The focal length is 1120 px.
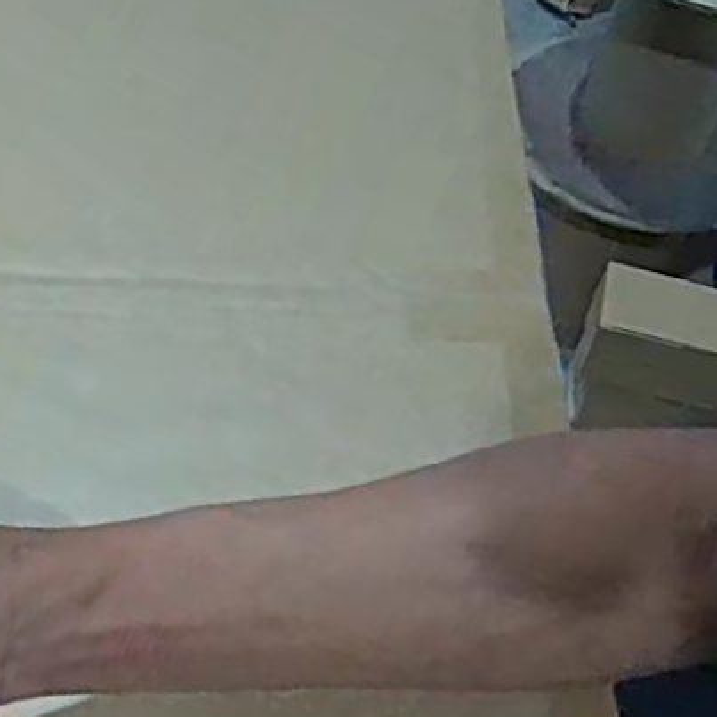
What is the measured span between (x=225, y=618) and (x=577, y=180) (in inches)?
37.21

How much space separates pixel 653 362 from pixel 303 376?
2.366 ft

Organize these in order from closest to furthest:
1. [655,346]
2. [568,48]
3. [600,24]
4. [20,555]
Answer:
[20,555], [655,346], [568,48], [600,24]

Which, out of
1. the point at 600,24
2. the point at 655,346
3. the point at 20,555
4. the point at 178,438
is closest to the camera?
the point at 20,555

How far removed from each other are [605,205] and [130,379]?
33.26 inches

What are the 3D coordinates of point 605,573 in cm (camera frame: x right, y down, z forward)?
(8.3, 7.2, 37.8)

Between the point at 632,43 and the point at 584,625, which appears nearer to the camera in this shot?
the point at 584,625

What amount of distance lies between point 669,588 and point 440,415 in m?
0.141

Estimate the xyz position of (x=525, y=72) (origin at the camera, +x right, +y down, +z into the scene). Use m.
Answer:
(0.202, -0.346, 1.326)

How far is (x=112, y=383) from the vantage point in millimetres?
489

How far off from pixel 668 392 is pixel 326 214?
722 millimetres

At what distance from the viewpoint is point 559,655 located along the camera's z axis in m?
0.388

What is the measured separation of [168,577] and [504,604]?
11.0cm

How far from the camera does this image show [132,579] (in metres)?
0.345

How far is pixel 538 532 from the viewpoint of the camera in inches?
14.83

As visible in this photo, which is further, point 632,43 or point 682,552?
point 632,43

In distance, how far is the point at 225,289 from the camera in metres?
0.531

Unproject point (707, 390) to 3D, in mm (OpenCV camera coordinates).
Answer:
(367, 34, 1167)

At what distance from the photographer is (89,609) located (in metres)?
0.341

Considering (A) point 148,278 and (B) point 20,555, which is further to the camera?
(A) point 148,278

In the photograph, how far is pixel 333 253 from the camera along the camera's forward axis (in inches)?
21.13

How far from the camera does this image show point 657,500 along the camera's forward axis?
14.82 inches

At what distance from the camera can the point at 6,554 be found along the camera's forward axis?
0.334m
